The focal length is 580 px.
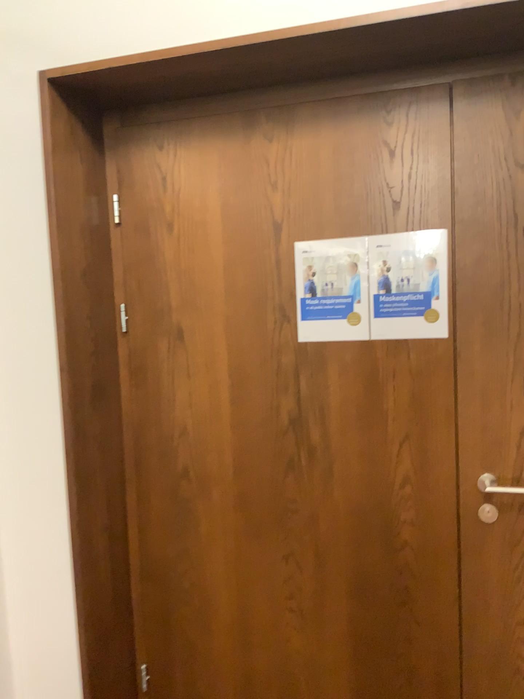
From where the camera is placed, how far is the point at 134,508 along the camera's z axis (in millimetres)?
1967

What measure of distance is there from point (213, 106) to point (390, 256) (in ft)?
2.34

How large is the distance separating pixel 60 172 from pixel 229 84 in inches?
21.7

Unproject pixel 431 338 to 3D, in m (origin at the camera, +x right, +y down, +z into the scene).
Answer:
(0.48, -0.01, 1.62)

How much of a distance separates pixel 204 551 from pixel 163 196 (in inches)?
45.0

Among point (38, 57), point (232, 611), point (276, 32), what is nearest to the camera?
point (276, 32)

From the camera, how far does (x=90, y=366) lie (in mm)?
1789

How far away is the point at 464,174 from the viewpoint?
5.13 feet

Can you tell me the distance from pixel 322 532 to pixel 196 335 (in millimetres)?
717

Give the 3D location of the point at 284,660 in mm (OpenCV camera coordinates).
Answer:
(72, 1002, 1820)

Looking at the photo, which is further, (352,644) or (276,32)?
(352,644)

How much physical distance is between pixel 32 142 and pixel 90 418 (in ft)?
2.68

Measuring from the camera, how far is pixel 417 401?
166 cm

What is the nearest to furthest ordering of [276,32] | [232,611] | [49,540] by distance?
[276,32]
[49,540]
[232,611]

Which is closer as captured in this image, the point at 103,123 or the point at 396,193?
the point at 396,193

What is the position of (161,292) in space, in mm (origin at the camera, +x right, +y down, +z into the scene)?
(-322, -160, 1866)

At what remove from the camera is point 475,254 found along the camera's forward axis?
157 centimetres

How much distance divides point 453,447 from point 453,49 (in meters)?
1.06

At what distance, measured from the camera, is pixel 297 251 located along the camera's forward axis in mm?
1711

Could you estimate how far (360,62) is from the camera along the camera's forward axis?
5.05 ft

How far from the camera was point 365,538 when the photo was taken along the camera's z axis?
1740 millimetres

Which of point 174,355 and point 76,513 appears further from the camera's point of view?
point 174,355

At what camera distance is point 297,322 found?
174 centimetres
